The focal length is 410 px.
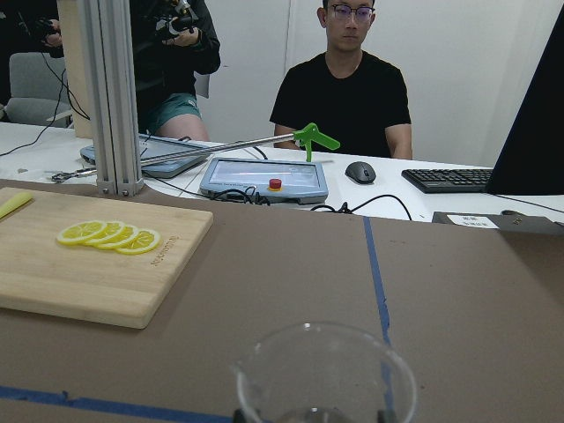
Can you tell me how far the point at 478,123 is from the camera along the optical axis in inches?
97.40

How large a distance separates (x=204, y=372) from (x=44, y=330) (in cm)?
16.2

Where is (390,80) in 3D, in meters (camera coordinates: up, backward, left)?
(0.465, -1.461, -0.386)

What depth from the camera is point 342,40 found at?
1.388 m

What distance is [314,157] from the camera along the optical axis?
50.56 inches

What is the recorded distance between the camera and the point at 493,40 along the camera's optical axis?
7.486 ft

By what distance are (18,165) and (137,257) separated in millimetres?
782

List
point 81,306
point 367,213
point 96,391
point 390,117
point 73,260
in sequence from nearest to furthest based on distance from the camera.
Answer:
point 96,391 → point 81,306 → point 73,260 → point 367,213 → point 390,117

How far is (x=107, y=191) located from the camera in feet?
2.125

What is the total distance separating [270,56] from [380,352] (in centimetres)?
235.9

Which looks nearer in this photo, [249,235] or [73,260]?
[73,260]

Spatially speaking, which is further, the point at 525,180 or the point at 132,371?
the point at 525,180

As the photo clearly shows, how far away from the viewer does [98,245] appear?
19.01 inches

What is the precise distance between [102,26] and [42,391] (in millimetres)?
458

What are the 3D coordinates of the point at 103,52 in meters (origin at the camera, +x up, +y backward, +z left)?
(0.219, -0.564, 0.249)

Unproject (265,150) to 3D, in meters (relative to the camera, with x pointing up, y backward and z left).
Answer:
(0.190, -1.295, 0.055)

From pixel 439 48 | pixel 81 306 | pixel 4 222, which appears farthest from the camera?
pixel 439 48

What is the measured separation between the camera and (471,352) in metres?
0.397

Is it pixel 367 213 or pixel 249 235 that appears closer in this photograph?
pixel 249 235

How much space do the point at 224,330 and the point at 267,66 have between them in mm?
2231

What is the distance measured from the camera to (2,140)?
1217mm

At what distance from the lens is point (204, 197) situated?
93.5 cm

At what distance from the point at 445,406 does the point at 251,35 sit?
234.7cm
